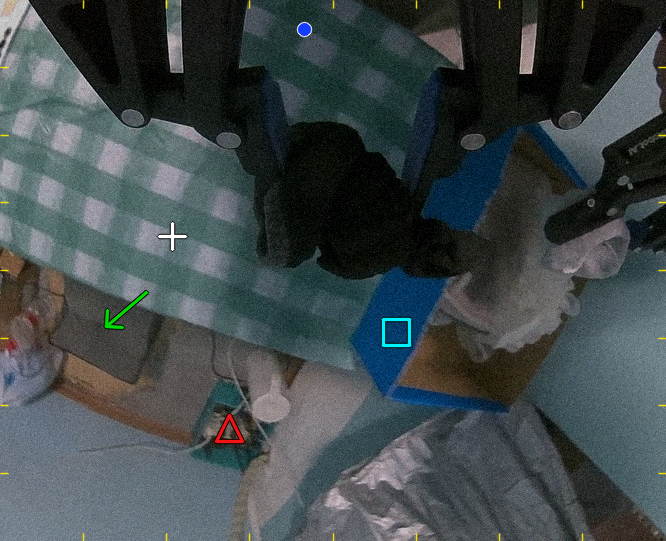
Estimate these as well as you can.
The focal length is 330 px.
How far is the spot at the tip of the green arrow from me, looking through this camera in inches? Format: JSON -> {"value_in": 28.6}
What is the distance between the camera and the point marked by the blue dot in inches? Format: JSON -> {"value_in": 10.3}
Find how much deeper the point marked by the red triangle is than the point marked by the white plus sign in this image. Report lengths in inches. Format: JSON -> {"value_in": 32.4}
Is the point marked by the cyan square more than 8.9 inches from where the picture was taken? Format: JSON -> {"value": true}
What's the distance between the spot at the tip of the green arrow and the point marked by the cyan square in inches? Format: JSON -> {"value_in": 31.1}
